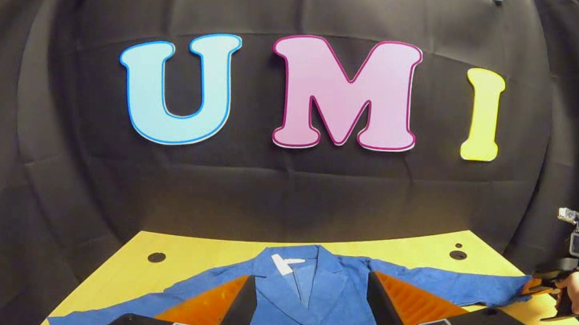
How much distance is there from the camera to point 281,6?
1.730 ft

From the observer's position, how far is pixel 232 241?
722 millimetres

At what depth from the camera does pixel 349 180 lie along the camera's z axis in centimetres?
64.8

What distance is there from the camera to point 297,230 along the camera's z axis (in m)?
0.711

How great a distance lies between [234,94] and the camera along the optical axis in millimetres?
609

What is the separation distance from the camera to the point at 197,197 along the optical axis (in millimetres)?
709

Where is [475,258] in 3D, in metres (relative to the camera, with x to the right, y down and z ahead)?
(0.496, 0.295, 0.509)

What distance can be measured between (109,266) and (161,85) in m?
0.569

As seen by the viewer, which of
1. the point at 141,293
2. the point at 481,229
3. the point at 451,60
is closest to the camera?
the point at 141,293

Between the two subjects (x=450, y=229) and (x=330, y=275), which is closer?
(x=330, y=275)

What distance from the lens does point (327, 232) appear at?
70.5 centimetres

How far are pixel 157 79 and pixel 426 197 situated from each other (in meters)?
0.815

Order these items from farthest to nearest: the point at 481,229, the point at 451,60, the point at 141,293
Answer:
the point at 481,229 → the point at 451,60 → the point at 141,293

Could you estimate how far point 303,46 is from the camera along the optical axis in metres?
0.551

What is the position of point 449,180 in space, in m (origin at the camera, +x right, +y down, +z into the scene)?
(0.445, 0.057, 0.616)

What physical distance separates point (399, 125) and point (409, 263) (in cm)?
39.9

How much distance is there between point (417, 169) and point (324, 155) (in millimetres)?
253

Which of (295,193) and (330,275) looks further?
(295,193)

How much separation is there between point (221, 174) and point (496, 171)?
0.815 m

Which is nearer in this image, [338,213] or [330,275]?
[330,275]

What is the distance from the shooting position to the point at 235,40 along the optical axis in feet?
1.827

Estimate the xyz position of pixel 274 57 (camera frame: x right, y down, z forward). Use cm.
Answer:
(-4.0, -28.7, 57.1)

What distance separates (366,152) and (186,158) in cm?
48.0
